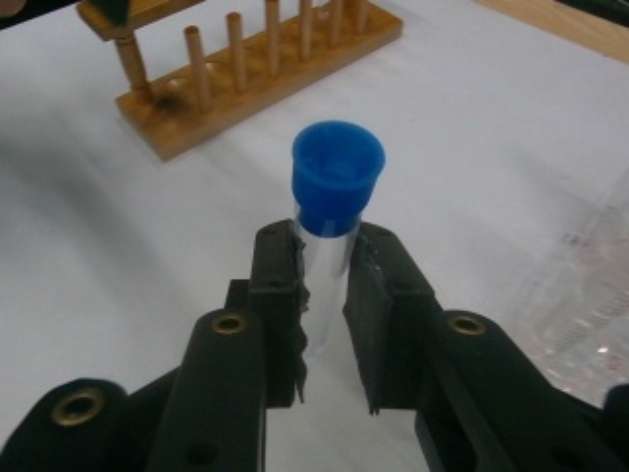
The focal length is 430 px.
Of the two, the blue-capped tube at pixel (335, 211) and the surface at (327, 445), which is closest to the camera?
The blue-capped tube at pixel (335, 211)
camera to the surface at (600, 44) distance pls
Use inches.
16.4 inches
is the surface at (460, 321) closer than 6.4 inches to the camera
Yes
need distance the blue-capped tube at pixel (335, 211) to the surface at (460, 321)
Use inches.
1.1 inches
